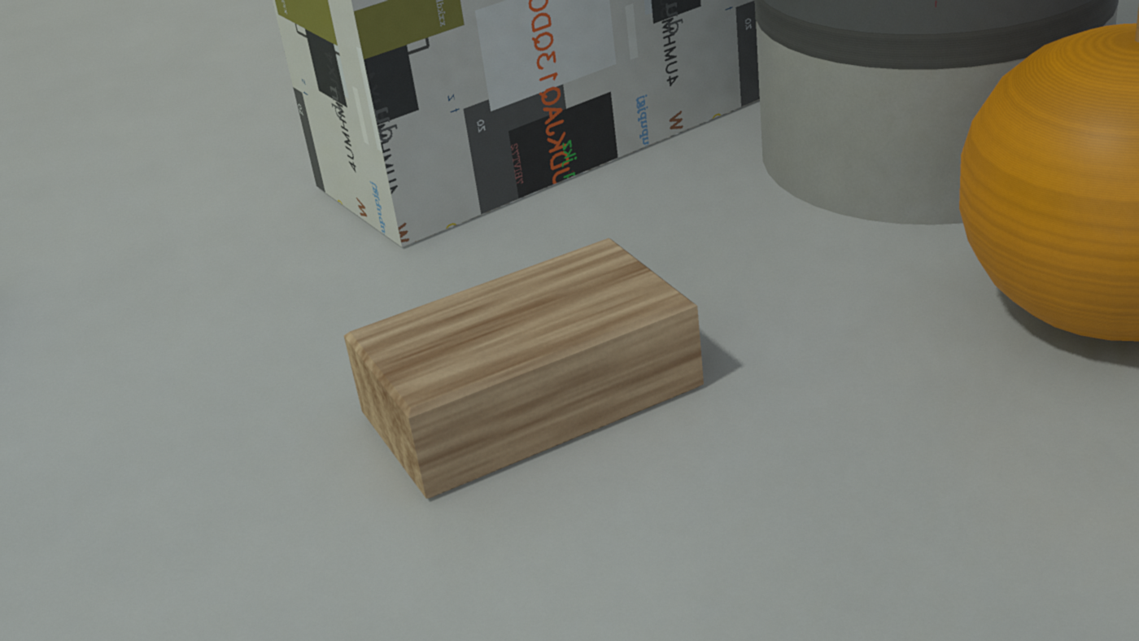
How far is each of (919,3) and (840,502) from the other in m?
0.120

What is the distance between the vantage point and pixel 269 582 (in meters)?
0.255

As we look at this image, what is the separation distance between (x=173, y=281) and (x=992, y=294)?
20.1 centimetres

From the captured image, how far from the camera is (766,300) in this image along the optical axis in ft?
1.039

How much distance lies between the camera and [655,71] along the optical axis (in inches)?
15.08

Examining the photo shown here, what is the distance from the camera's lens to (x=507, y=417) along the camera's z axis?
0.883ft

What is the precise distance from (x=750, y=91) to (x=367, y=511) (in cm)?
19.5

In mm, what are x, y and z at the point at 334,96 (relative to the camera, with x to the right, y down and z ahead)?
(-60, -57, 355)

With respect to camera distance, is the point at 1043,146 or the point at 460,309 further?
the point at 460,309

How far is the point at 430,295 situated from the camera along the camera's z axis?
336 millimetres

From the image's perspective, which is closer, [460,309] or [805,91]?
[460,309]

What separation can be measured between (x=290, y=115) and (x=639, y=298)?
200 millimetres

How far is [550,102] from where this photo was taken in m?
0.367

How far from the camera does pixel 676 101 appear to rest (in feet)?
1.284

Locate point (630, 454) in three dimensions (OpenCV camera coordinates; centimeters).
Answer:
(1.2, 2.6, 27.5)

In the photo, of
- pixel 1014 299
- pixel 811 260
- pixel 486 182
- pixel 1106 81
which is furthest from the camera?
pixel 486 182

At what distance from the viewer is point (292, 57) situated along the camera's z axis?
1.214 feet

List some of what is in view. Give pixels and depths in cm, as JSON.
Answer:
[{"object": "block", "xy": [524, 364], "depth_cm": 26.7}]
